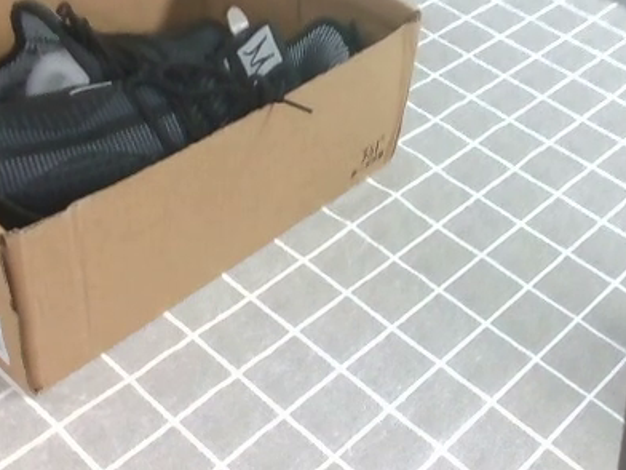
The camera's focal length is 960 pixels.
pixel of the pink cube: pink cube not found
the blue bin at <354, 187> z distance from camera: no blue bin in view
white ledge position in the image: no white ledge in view
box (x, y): <202, 213>
